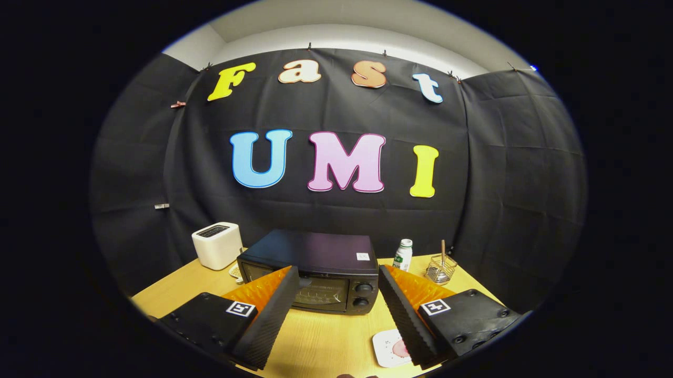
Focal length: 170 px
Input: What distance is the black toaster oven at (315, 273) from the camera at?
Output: 12.3 inches
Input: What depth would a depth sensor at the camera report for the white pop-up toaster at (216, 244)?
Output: 18.4 inches
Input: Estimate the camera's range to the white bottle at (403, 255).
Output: 18.9 inches
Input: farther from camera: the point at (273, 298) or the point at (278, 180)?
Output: The point at (278, 180)
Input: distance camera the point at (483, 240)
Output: 30.9 inches
